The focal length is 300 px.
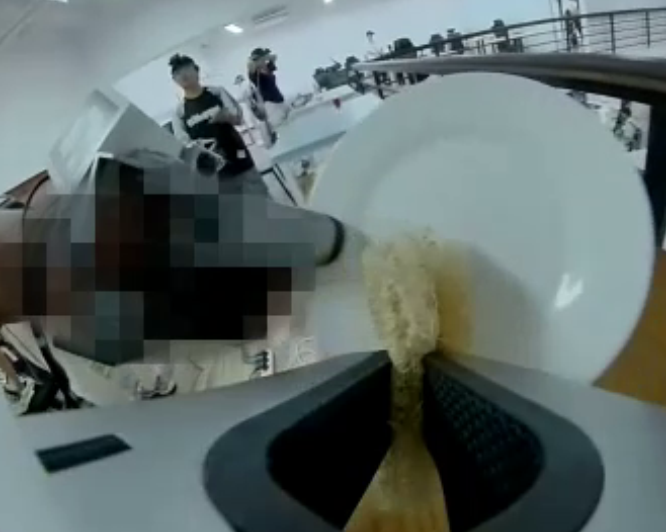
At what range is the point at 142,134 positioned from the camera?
16.0cm

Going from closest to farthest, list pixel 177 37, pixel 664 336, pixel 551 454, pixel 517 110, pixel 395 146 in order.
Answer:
pixel 551 454 < pixel 517 110 < pixel 395 146 < pixel 664 336 < pixel 177 37

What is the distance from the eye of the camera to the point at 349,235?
0.143 m

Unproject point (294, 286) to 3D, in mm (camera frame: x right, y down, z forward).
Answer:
(-18, 9, 146)

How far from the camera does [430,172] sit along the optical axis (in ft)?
0.391

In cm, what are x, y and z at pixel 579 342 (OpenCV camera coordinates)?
(10.2, 3.8, 10.4)

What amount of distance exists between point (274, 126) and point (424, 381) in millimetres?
4116

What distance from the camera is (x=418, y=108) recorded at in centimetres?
11.7

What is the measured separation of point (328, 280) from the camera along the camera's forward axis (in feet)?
0.489

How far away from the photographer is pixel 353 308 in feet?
0.464

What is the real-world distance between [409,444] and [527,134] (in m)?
0.131

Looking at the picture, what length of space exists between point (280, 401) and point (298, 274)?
70mm

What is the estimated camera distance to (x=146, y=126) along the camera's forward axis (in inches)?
6.32

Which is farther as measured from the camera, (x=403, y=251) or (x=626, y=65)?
(x=626, y=65)

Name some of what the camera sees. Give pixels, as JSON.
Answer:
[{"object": "plate", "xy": [503, 215]}]

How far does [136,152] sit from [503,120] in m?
0.190

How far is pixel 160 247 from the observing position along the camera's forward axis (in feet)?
0.377

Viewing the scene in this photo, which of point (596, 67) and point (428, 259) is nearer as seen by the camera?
point (428, 259)
